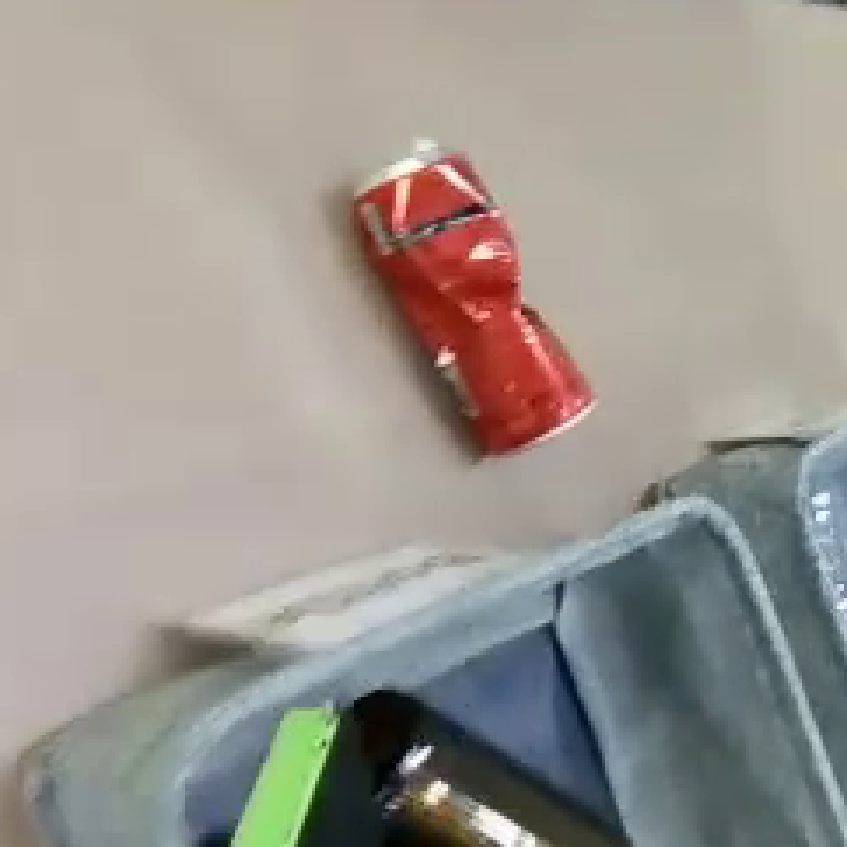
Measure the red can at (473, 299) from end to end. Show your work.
True span: about 12.7 cm
Endpoints: (393, 166), (554, 433)
Apparent span = sqrt((554 - 393)^2 + (433 - 166)^2) = 312 px
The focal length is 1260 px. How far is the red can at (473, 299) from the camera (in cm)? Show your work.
Depth = focal length * true span / apparent span = 1260 * 12.7 / 312 = 51.3 cm
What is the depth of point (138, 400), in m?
0.422
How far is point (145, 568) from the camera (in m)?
0.402
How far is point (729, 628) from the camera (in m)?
0.508
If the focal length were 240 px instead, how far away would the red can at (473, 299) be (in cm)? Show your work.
Depth = focal length * true span / apparent span = 240 * 12.7 / 312 = 9.8 cm
